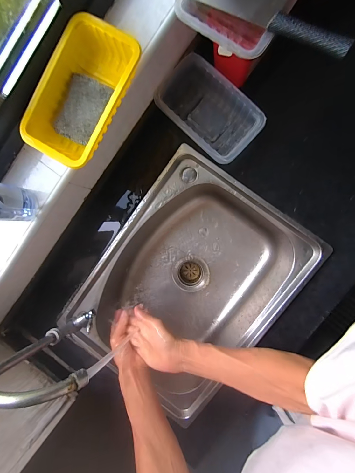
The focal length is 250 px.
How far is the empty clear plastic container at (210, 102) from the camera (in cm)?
53.6
